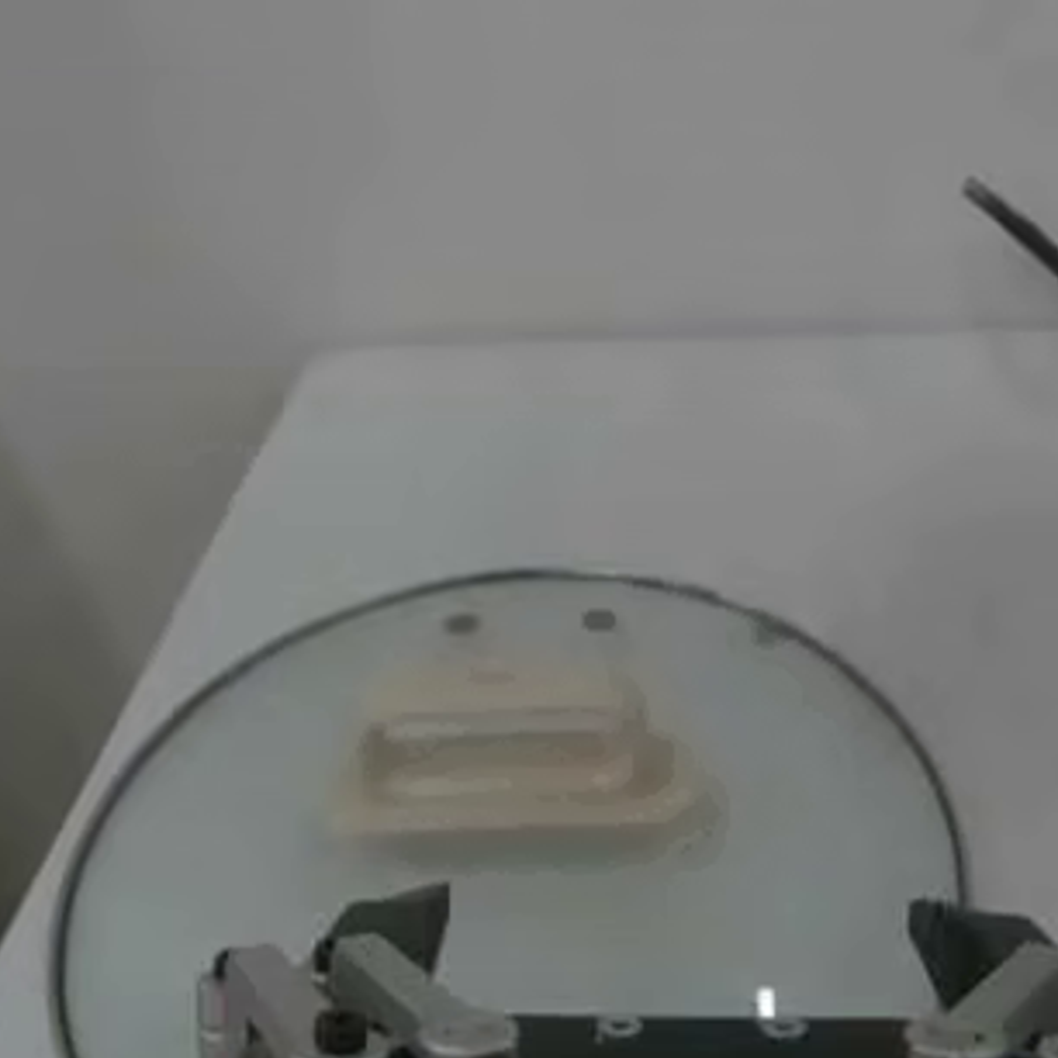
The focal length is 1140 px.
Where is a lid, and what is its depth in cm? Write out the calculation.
Location: (572, 745)
Opposite edges: (53, 1001), (900, 722)
Apparent span = √((900 − 53)² + (1001 − 722)²) = 892 px
True span ≈ 27.9 cm
Depth = focal length × true span ÷ apparent span = 1140 × 27.9 ÷ 892 = 35.7 cm
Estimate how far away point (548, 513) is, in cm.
50.7
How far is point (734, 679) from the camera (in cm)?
41.5
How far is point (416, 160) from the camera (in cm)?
58.4
